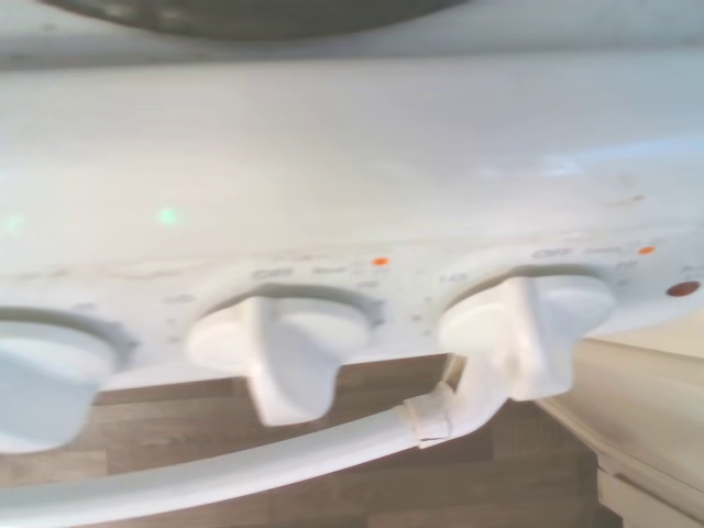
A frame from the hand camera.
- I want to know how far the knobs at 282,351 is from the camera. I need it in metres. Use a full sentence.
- In this image, the depth of the knobs at 282,351 is roughly 0.160 metres.
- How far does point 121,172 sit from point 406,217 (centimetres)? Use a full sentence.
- The vector from point 406,217 to point 121,172 has a length of 5.9 centimetres.
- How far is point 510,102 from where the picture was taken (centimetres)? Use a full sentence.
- The z-distance from the camera to point 510,102 is 13.3 centimetres.
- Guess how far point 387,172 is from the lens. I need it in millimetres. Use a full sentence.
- Seen from the camera, point 387,172 lies at a depth of 134 millimetres.
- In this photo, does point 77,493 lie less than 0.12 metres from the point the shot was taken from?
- No
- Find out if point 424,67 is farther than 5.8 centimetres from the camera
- Yes
